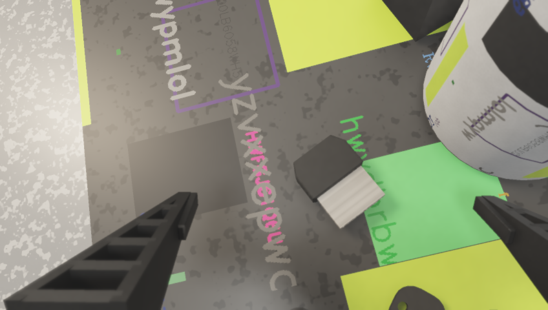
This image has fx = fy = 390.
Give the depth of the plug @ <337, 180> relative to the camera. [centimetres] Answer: Around 16.1 cm.
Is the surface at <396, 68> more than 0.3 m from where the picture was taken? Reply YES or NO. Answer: NO
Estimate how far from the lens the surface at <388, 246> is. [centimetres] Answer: 16.3 cm or so.
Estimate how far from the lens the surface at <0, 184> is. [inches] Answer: Looks like 7.6 in.
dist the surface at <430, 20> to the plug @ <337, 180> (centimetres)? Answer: roughly 8.3 cm
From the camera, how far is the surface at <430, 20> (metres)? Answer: Somewhere near 0.172 m.
